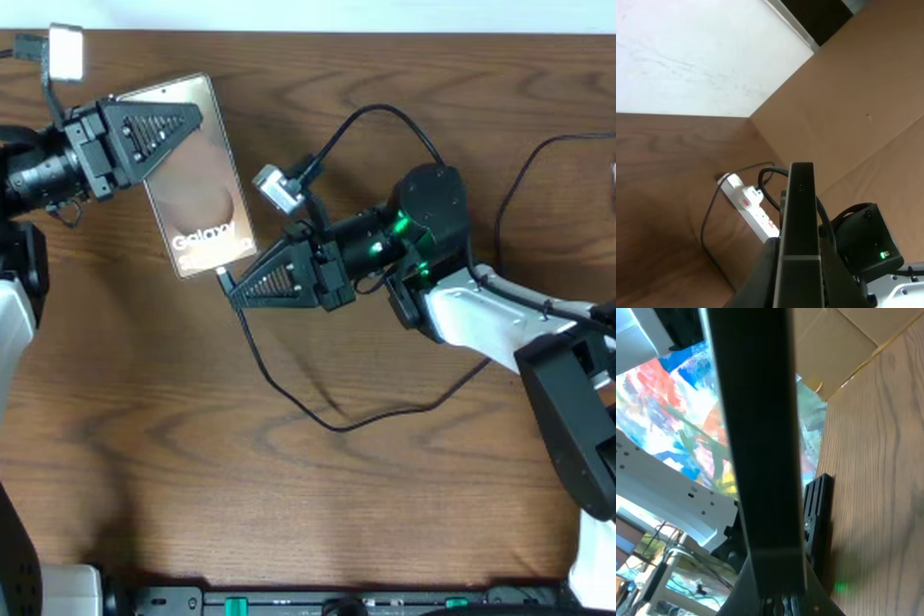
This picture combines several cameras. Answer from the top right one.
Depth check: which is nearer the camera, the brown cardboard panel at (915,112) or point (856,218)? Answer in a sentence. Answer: Point (856,218) is closer to the camera.
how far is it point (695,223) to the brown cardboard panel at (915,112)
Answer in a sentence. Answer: It comes to 73.6 centimetres.
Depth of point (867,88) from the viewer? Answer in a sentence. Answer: It's 91.6 centimetres away.
